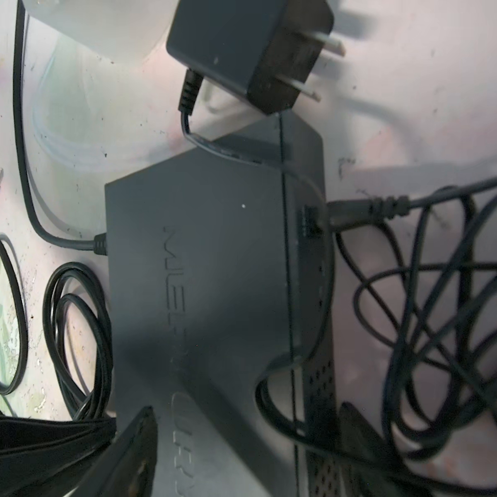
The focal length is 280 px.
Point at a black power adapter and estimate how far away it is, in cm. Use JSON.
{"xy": [250, 46], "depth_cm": 8.1}
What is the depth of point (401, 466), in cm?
6.8
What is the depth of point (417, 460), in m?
0.082
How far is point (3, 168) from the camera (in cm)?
32.3
